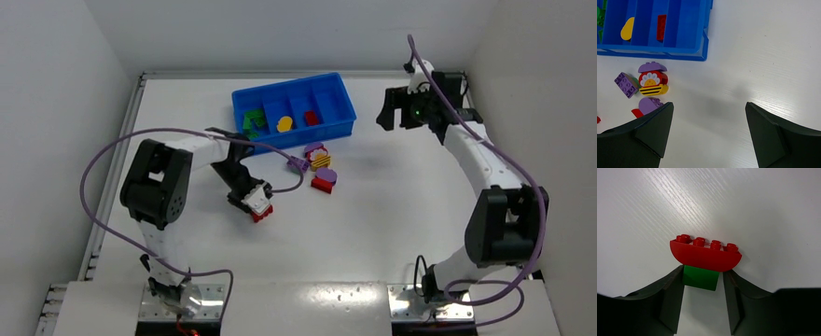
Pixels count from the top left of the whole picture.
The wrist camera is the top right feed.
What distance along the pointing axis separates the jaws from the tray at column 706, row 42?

20.7 cm

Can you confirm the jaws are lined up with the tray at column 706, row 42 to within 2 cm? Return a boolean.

false

